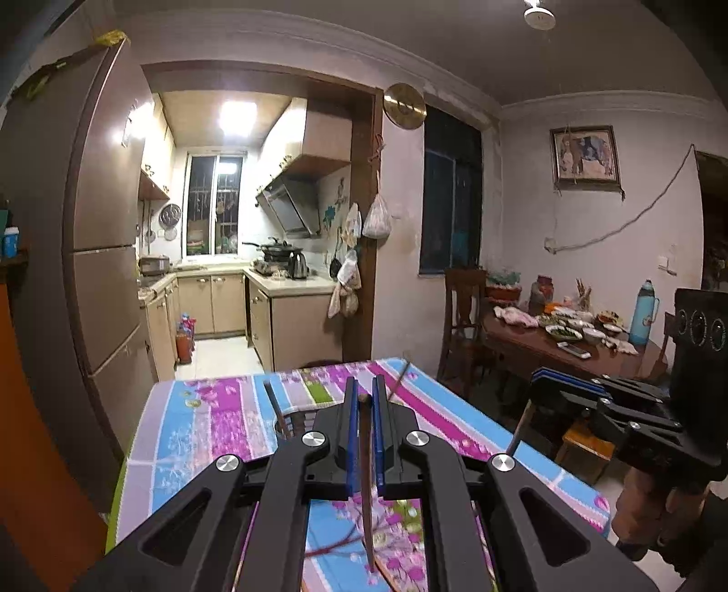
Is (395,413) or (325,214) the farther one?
(325,214)

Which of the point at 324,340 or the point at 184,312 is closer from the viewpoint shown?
the point at 324,340

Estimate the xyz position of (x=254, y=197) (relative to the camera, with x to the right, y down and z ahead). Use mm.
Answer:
(-1380, -1434, 3169)

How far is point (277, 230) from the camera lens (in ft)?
10.777

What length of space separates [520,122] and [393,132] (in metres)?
1.374

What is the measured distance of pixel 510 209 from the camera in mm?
2161

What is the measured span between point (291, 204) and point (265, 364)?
140.4 centimetres

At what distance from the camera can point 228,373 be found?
7.094ft

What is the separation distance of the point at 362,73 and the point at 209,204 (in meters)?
2.535

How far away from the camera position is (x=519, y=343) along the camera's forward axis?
3.496ft

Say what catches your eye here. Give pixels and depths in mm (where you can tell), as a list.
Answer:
- table (191,437): 440 mm
- dark brown chopstick (366,478)

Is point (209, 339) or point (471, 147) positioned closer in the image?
point (471, 147)

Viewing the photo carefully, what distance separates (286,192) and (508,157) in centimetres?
204.3

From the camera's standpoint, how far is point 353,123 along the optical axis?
1631 mm

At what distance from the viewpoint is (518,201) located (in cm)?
205.8

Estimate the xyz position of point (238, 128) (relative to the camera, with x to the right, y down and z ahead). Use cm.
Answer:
(-132.5, -192.5, 229.5)

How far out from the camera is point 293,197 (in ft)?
7.189

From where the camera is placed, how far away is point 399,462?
0.237 feet
